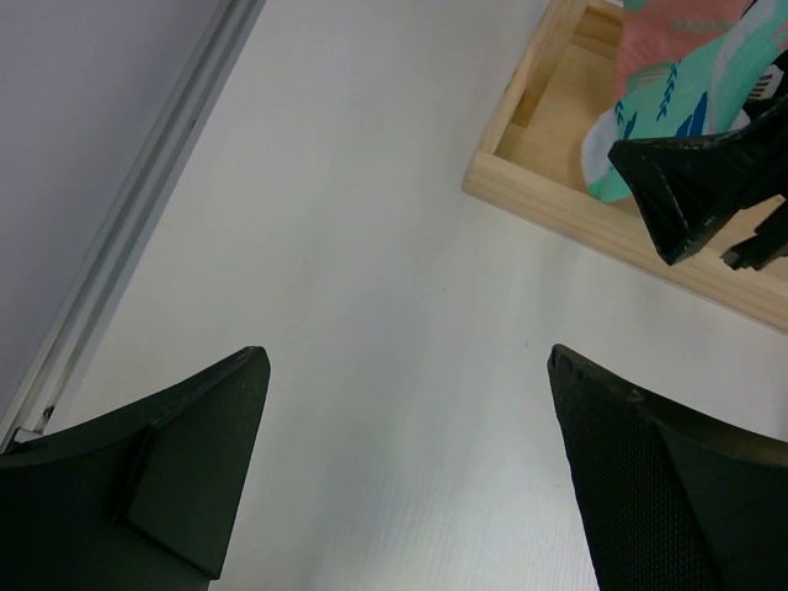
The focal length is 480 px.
sideways move needed to align with the pink sock, in centimeters? Format: JSON Count right as positive.
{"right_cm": 20.1}
Tell me the distance from the viewpoint to the pink sock. Use centimeters. Format: JSON
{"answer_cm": 37.1}
